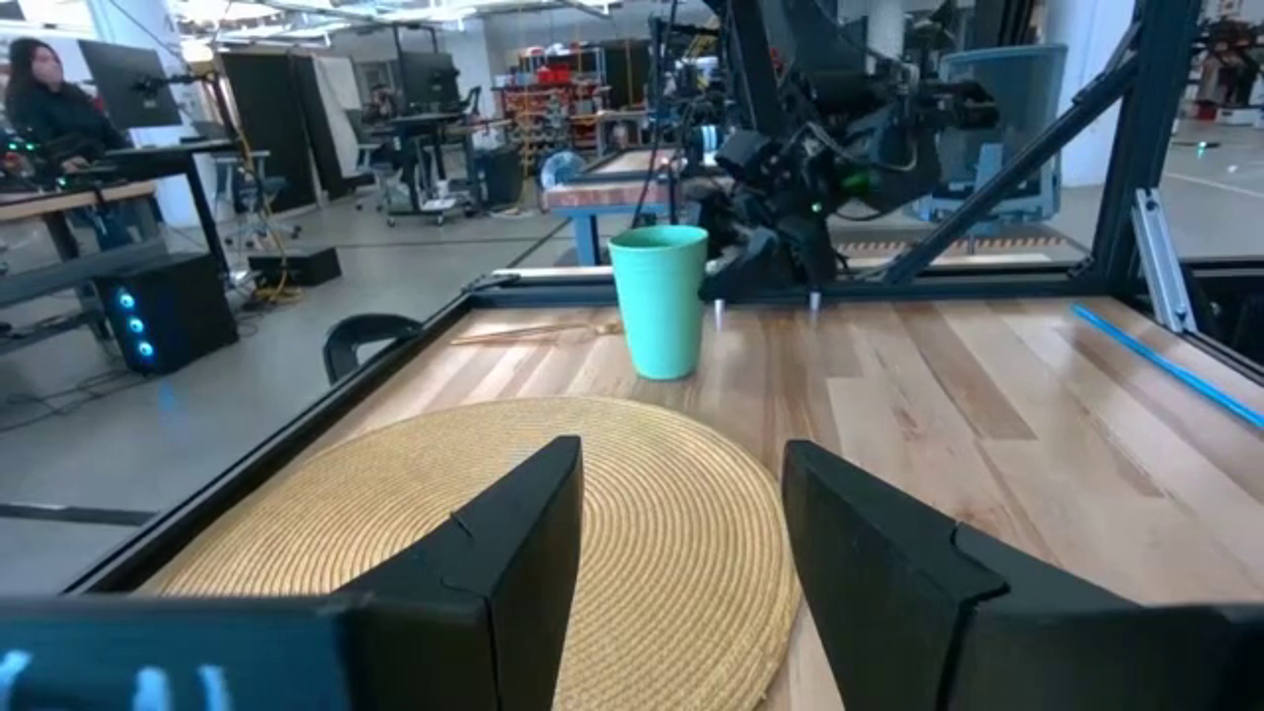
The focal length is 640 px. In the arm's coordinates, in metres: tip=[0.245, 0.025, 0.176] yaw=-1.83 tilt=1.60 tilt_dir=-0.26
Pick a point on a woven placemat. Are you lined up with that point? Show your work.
Woven placemat: pixel (656, 522)
Where the gripper would land if lowered vertically: below the picture
Gap right in the picture ~ -0.010 m
Gap up in the picture ~ 0.232 m
Picture right, in the arm's axes = (cos(yaw), sin(yaw)) = (cos(-1.83), sin(-1.83)) = (-0.256, -0.967)
Picture up, in the arm's axes = (-sin(yaw), cos(yaw)) = (0.967, -0.256)
Move = gap right * picture right + gap up * picture up = -0.010 * (-0.256, -0.967) + 0.232 * (0.967, -0.256) = (0.227, -0.050) m
Target = tip + move = (0.245, 0.025) + (0.227, -0.050) = (0.472, -0.025) m
Length of the move = sqrt(0.227**2 + (-0.050)**2) = 0.232 m
Lined up (within 0.02 m)? 0.232 >= 0.02, so no
